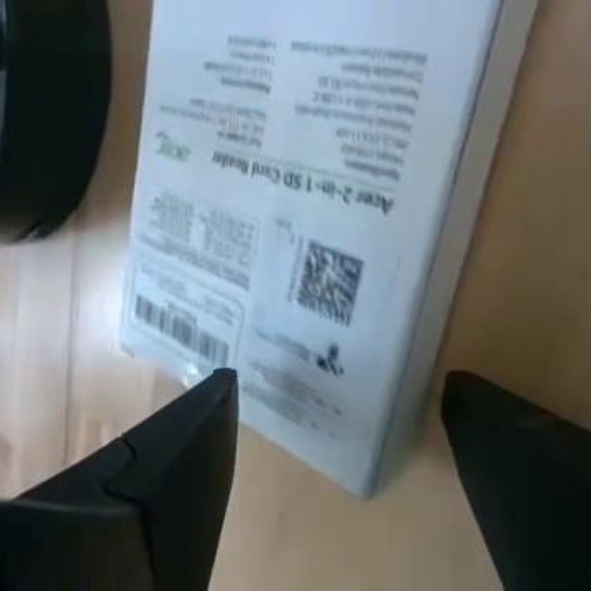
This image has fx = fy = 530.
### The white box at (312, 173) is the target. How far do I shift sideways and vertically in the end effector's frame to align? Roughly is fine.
You'd move 1 cm left and 4 cm up.

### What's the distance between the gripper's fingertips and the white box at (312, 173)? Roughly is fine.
Distance is 4 cm.

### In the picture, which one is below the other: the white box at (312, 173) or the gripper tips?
In the picture, the gripper tips are below the white box at (312, 173).

